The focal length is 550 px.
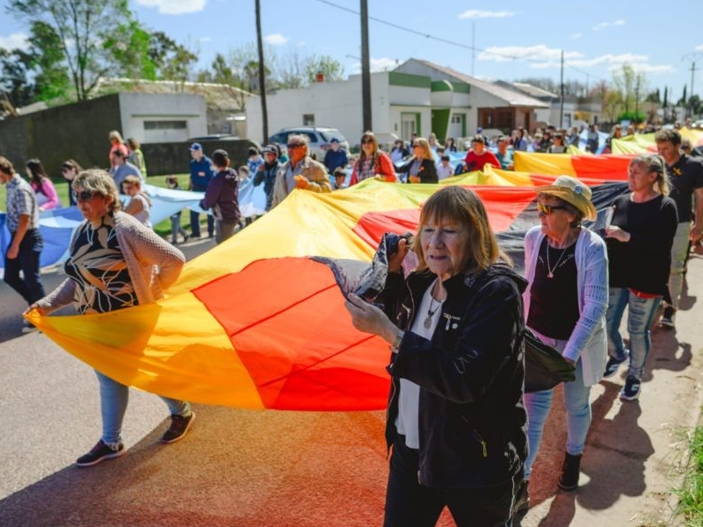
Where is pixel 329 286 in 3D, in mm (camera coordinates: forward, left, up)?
(3903, 157, -164)

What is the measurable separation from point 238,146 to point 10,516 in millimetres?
25742

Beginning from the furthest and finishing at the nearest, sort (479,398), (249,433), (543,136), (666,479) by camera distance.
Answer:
(543,136)
(249,433)
(666,479)
(479,398)

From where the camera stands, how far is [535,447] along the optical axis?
11.0 ft

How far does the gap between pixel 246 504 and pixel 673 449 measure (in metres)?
3.08

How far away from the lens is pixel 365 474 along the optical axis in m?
3.79

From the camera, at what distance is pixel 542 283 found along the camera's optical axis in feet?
11.0

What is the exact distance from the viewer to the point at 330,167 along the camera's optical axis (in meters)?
11.1

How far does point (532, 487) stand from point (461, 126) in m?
44.4

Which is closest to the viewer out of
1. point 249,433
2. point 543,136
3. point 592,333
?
point 592,333

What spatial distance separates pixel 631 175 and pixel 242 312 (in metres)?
3.21

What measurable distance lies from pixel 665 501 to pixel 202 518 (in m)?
2.90

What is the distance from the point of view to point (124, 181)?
741cm

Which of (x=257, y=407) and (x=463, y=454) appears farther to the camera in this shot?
(x=257, y=407)

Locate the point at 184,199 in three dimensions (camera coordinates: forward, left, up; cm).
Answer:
(1061, 319, 121)

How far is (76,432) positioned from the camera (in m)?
4.52

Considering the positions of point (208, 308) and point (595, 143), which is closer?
point (208, 308)

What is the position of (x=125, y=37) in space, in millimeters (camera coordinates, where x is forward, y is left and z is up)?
(46574, 18915, 18916)

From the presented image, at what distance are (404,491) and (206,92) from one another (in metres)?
52.8

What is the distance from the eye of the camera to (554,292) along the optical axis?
129 inches

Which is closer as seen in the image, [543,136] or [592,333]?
[592,333]

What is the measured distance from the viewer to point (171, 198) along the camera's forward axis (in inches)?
415

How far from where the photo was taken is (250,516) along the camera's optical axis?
3.41 meters
